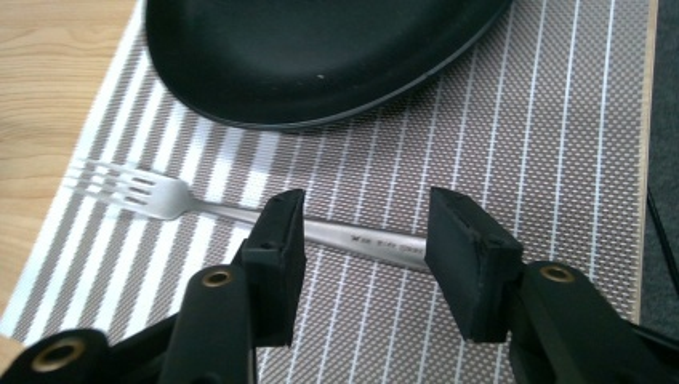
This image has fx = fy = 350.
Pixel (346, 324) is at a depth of 144 millimetres.
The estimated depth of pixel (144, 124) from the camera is 215 millimetres.
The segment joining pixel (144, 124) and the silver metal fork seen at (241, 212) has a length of 98 millimetres.
